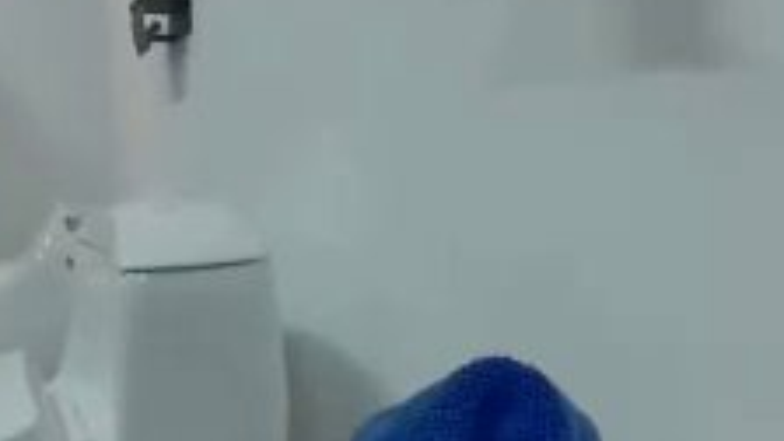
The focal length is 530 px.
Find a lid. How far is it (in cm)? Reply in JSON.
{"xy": [155, 232], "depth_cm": 51.6}
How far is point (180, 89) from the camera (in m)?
1.170
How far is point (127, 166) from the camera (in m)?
1.602
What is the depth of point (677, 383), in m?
0.423
